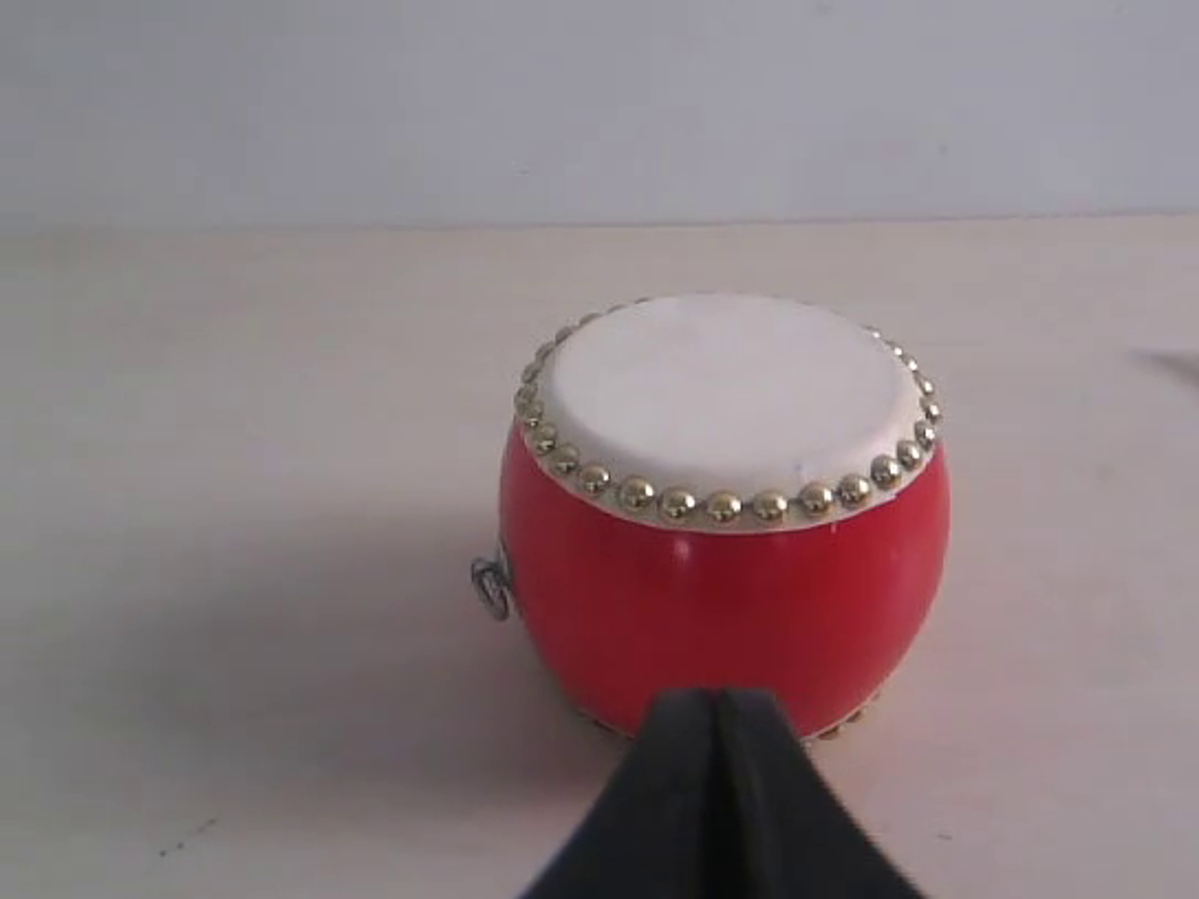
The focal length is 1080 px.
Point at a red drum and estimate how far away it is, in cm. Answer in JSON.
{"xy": [728, 485], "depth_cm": 27.5}
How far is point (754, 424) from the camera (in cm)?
29.3
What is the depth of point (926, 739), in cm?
34.4
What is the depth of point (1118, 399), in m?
0.514
